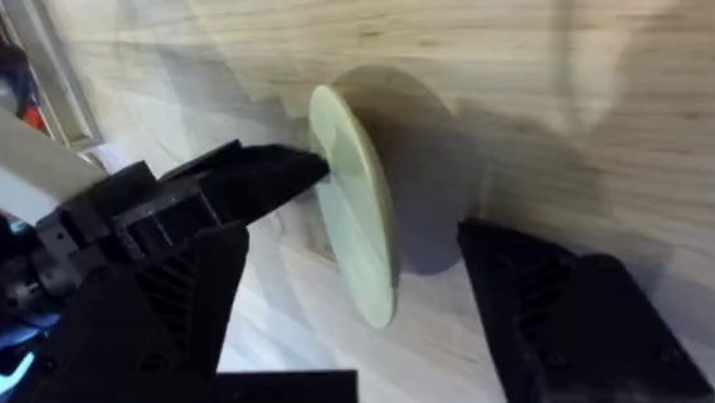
- Between point column 424, row 127 and point column 467, row 397, which is nearer the lens?
1. point column 467, row 397
2. point column 424, row 127
- 2. point column 424, row 127
- Between point column 588, row 98 and point column 152, row 158, which is nearer the lens?
1. point column 152, row 158
2. point column 588, row 98
- 2. point column 588, row 98
- Between point column 163, row 160 and point column 451, row 305, which is nearer the lens?
1. point column 451, row 305
2. point column 163, row 160
- 1. point column 451, row 305
- How far away does point column 287, row 328 sit from the point where this was shot?
1. 0.413m
2. 0.847m
- 1. 0.413m
